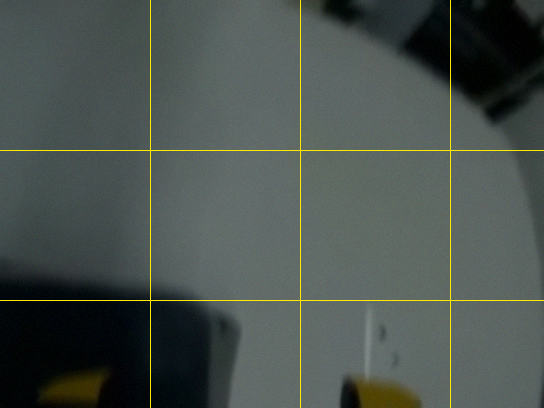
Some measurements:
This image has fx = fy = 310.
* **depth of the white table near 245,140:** 285 millimetres
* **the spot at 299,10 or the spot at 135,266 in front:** The spot at 135,266
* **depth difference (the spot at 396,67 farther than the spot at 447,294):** 158 millimetres
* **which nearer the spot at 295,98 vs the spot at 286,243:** The spot at 286,243
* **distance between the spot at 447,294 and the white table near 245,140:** 302 millimetres
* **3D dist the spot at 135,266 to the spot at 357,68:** 406 millimetres
